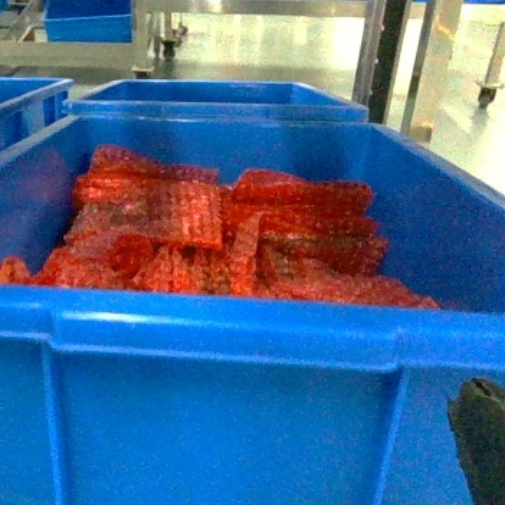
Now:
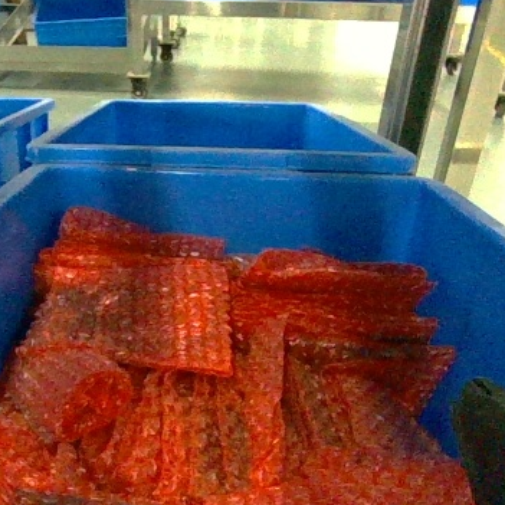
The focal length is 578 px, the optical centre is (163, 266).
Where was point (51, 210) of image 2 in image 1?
[82, 150]
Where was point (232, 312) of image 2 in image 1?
[223, 214]
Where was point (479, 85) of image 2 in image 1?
[433, 60]
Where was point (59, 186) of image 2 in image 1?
[89, 131]
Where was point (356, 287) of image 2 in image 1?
[315, 196]
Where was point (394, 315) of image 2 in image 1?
[345, 218]
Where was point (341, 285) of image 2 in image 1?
[305, 196]
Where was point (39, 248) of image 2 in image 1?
[75, 175]
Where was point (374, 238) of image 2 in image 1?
[336, 172]
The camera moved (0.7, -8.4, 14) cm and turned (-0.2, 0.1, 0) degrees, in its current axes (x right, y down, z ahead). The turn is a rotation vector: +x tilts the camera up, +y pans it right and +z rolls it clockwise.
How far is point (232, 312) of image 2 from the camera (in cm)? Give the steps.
Same point in image 1: (223, 214)
Lens distortion: small
Without the rotation = (223, 214) rotated by (0.2, -0.1, 0) degrees = (222, 212)
Shift in y = 212 - 312 = -100 px
Pixels from centre = 212 - 266 = -54 px
Depth = (focal length × move down - pixels from centre × move ahead) / shift = (578 × (-8.4) - (-54) × 14) / (-100) = (-4855.2 - (-756)) / (-100) = -4099.2 / (-100) = 41.0 cm
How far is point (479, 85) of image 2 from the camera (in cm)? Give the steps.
Same point in image 1: (433, 60)
Lens distortion: small
Without the rotation = (433, 60) rotated by (0.2, -0.1, 0) degrees = (432, 58)
Shift in x = 432 - 479 = -47 px
Pixels from centre = 432 - 163 = 269 px
Depth = (focal length × move right - pixels from centre × move ahead) / shift = (578 × 0.7 - 269 × 14) / (-47) = (404.6 - 3766) / (-47) = -3361.4 / (-47) = 71.5 cm
